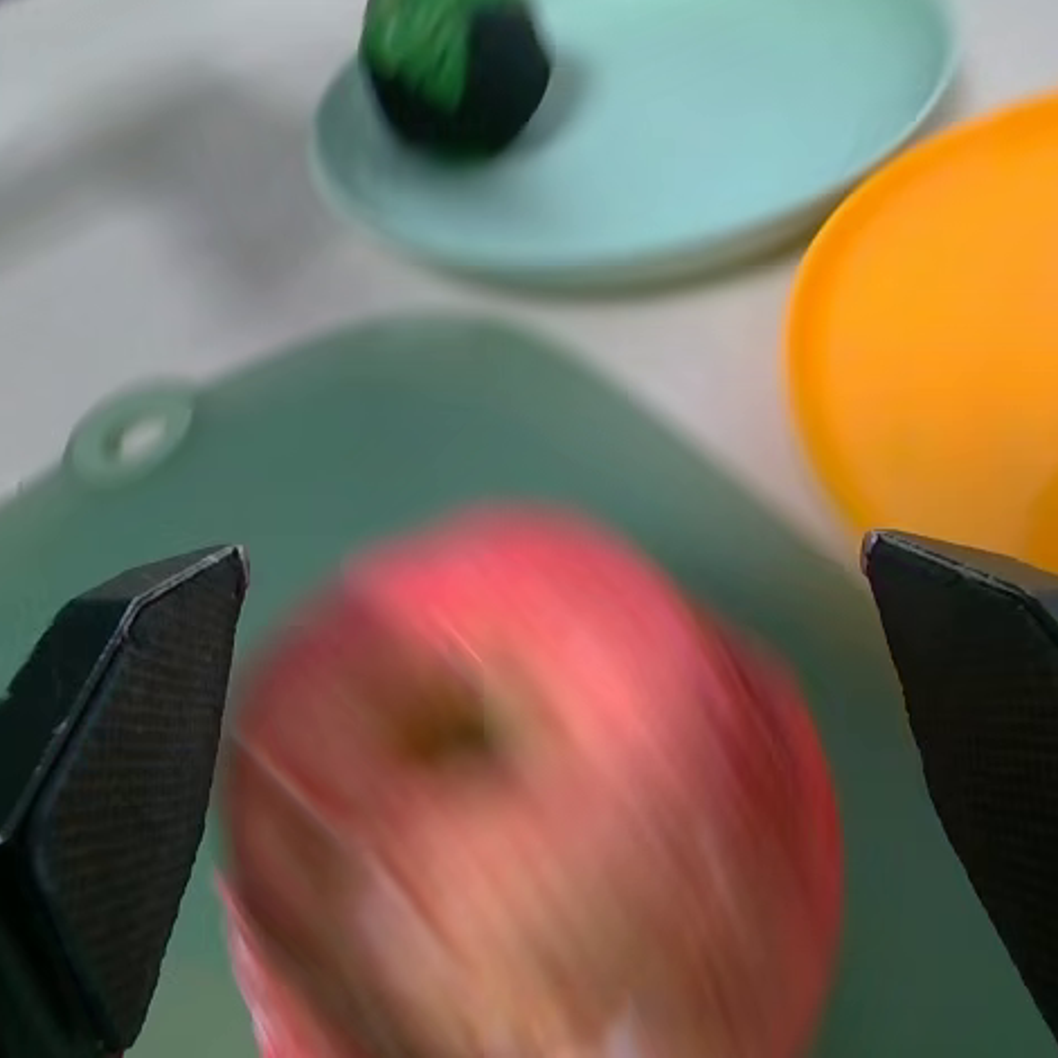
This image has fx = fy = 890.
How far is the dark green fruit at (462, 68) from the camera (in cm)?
27.9
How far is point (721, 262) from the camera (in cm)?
23.5
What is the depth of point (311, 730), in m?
0.11
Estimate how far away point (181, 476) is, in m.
0.23
